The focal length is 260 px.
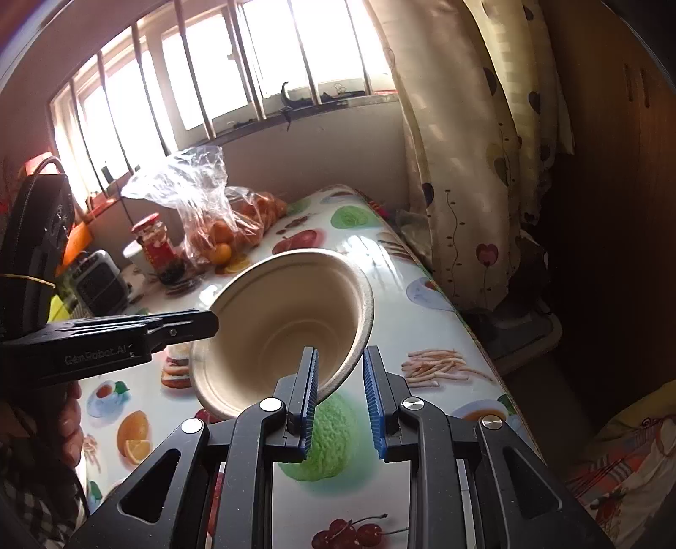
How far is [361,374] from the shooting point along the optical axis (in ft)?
0.71

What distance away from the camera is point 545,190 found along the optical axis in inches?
22.52

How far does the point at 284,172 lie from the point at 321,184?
10.1 centimetres

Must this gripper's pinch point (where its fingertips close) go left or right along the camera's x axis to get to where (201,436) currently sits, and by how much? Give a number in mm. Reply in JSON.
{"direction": "left", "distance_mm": 41}

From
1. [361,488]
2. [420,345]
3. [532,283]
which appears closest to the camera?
[361,488]

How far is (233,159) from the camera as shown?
1.852 feet

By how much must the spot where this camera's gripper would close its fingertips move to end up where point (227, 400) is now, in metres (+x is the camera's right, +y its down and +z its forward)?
(-0.066, 0.030, 0.004)

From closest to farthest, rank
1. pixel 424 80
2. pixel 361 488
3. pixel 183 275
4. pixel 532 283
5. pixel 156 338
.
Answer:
pixel 156 338 < pixel 361 488 < pixel 424 80 < pixel 183 275 < pixel 532 283

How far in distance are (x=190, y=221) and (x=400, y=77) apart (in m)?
0.46

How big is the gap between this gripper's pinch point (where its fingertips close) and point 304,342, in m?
0.07

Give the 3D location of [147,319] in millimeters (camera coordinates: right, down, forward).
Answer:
(-117, 20, 128)

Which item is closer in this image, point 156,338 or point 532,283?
point 156,338

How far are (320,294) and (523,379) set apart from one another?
0.71m

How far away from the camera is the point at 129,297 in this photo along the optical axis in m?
0.45

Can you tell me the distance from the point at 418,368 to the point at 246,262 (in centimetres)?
34.0

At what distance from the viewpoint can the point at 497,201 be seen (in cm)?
35.0

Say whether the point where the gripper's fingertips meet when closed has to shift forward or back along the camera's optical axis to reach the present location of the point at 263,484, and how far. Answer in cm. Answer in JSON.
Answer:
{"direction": "back", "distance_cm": 8.2}

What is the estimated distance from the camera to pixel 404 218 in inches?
26.58

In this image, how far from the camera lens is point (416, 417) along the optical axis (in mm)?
69

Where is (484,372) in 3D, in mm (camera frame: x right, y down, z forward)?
(125, 73, 187)

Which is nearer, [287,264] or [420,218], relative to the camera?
[287,264]

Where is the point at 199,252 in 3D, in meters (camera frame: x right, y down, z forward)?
(-0.259, -0.063, 0.435)

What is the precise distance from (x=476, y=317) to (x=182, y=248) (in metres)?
0.70

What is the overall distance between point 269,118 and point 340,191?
27.0 cm

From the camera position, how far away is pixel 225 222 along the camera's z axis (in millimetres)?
430

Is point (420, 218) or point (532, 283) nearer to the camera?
point (532, 283)

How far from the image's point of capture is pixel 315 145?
0.58 metres
